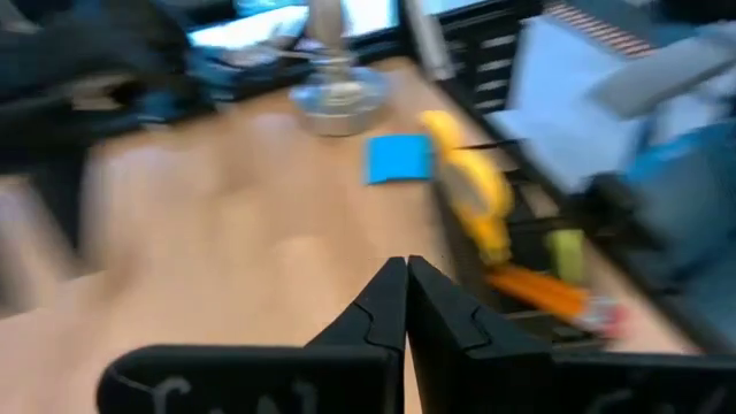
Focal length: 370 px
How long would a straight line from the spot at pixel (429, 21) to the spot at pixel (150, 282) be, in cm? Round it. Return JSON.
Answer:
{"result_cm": 51}
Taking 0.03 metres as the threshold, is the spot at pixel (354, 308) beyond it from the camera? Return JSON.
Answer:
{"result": true}
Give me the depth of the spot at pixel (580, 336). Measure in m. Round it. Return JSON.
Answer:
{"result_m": 0.27}
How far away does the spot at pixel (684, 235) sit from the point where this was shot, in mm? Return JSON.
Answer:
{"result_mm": 595}
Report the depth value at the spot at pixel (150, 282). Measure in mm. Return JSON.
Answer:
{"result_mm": 378}
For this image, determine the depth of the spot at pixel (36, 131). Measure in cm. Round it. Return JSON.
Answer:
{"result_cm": 17}
